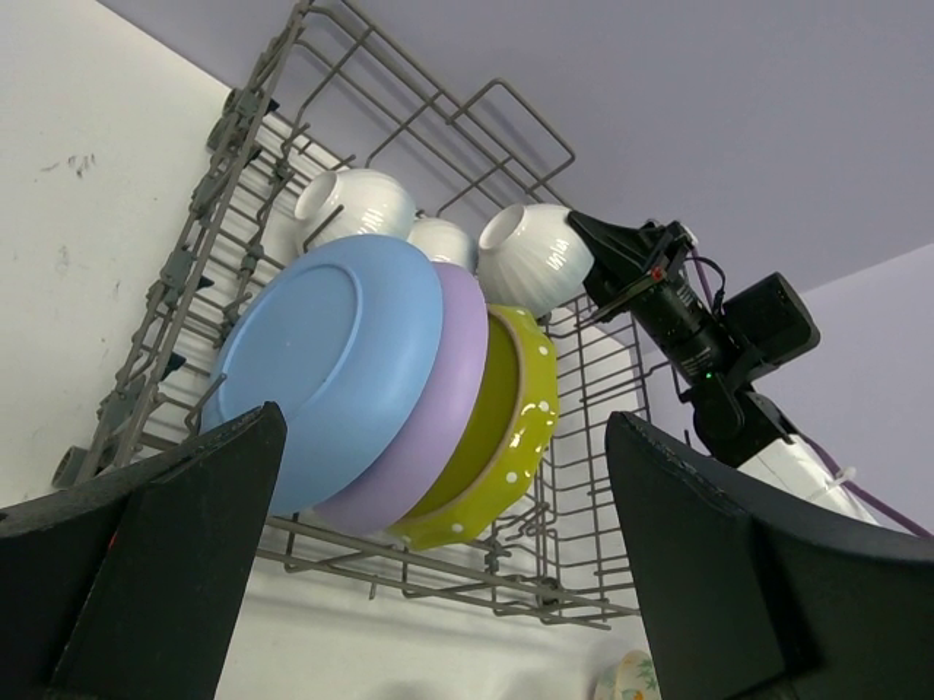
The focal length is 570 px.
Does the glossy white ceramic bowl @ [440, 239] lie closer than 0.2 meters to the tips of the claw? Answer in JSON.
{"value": false}
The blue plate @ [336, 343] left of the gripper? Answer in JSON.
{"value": true}
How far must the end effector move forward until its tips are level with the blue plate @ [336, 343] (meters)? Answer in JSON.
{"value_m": 0.130}
